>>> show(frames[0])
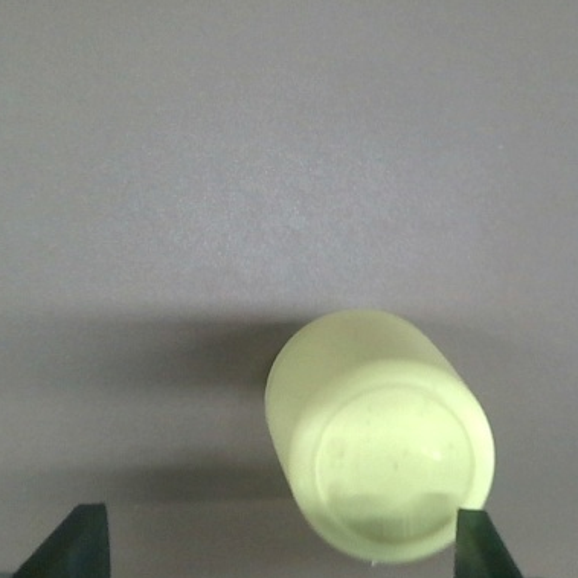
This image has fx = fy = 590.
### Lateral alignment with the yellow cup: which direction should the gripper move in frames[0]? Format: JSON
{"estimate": "right"}

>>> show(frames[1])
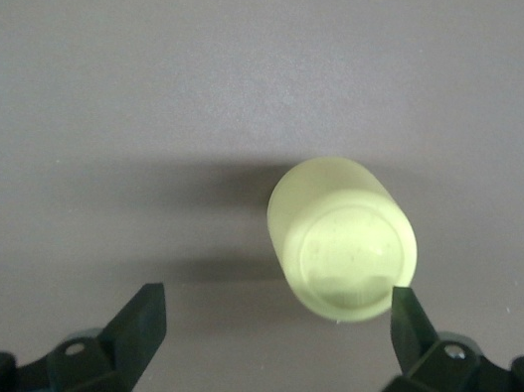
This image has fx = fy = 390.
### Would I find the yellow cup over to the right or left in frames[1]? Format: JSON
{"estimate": "right"}

